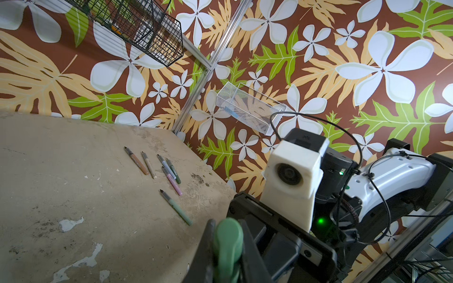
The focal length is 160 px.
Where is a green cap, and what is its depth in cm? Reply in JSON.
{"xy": [228, 235], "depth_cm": 7.0}
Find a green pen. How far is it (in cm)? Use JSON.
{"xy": [169, 162], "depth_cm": 57.3}
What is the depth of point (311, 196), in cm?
12.4
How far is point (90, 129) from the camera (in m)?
0.475
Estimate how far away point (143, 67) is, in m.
0.591
